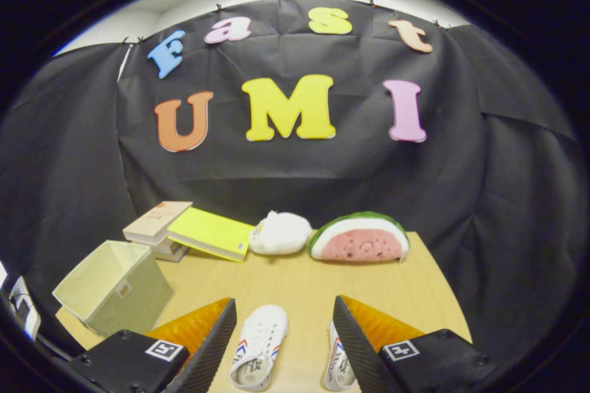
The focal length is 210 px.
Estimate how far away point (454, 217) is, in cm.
73.1
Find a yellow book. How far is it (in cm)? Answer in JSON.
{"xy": [204, 231], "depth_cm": 60.6}
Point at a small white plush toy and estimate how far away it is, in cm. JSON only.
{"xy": [280, 234], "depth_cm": 57.6}
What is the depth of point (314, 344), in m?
0.310
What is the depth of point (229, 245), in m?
0.589
